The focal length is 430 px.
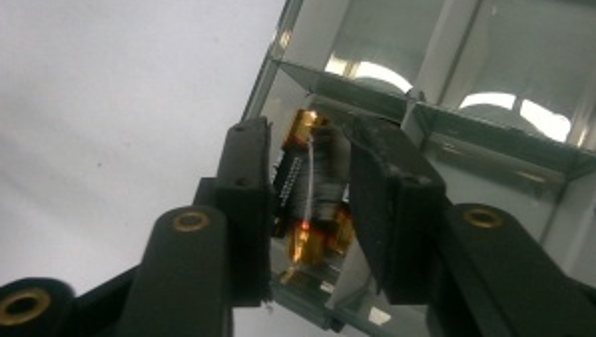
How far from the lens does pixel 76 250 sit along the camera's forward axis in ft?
0.70

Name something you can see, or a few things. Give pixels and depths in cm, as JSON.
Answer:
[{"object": "battery", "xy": [309, 186], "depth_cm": 14.8}]

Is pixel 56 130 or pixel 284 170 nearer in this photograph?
pixel 284 170

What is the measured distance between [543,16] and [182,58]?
147 mm

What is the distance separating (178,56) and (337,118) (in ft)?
0.29

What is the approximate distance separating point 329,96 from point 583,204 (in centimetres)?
8.8

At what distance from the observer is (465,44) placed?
155 millimetres

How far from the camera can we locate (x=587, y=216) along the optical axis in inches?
4.04

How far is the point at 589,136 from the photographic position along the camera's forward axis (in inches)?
5.42

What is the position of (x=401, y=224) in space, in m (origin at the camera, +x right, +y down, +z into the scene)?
(0.018, 0.010, 0.075)

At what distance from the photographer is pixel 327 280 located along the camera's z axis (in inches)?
6.19

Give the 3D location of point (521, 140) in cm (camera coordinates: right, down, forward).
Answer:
(5.9, -0.7, 11.6)

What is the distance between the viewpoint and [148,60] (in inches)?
8.26

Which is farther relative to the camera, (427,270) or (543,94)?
(543,94)

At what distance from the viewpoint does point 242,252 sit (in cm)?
7.9

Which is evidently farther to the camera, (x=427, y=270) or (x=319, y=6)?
(x=319, y=6)

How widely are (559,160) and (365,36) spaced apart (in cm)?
8.1

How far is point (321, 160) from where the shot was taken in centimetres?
14.8
